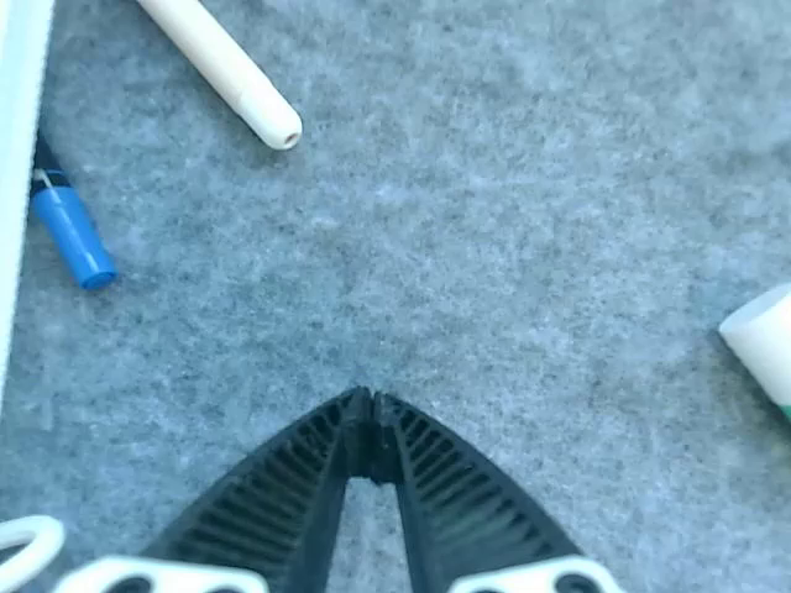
> Suppose the robot is aiming for the cream pen @ 224,68 but is positioned above the blue pen @ 69,224 by mistake. To fix this, should it move left or right?
Right
> Sweeping the gripper from the image's left edge toward its right edge, which object does it meet first, the cream pen @ 224,68 or the blue pen @ 69,224?
The blue pen
